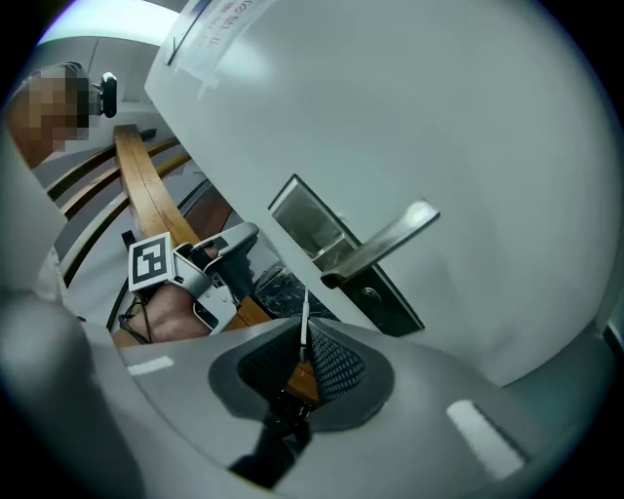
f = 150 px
From this vantage point, how far off is the silver lever handle located at <385, 243>?
Answer:
approximately 4.7 inches
The surface at <379, 177> and the surface at <421, 304>: which is further from the camera?
Answer:
the surface at <421, 304>
I want to know how far the surface at <398, 220> is from the camera.
Answer:
approximately 4.5 inches
Estimate depth: the dark door lock plate located at <382, 297>.
Answer:
approximately 8.1 inches
